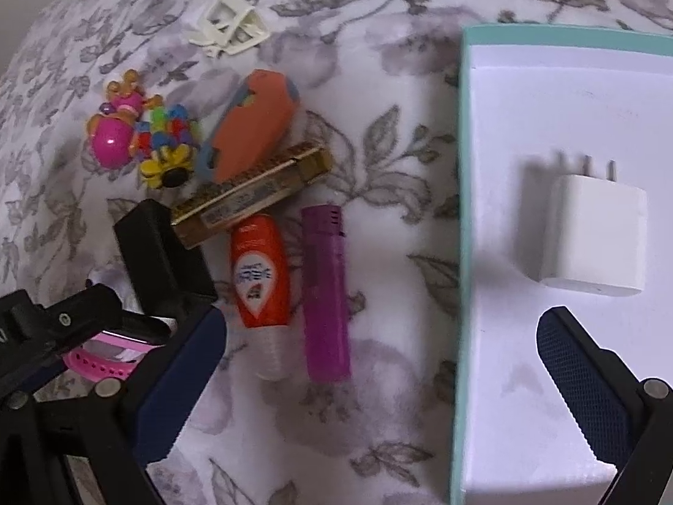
How far away from the viewer does the purple lighter @ <326, 297> sit?
(a) 30 centimetres
(b) 16 centimetres
(c) 8 centimetres
b
What width must the gripper clear to close on the purple lighter @ <326, 297>?
(a) 2 centimetres
(b) 3 centimetres
a
Compute the norm of the vector from the white charger block @ <597, 220> to the purple lighter @ <326, 297>.
(a) 7 centimetres
(b) 12 centimetres
b
How far is the white charger block @ <597, 220> from me, looking through this camera?
(a) 18 centimetres
(b) 13 centimetres
b
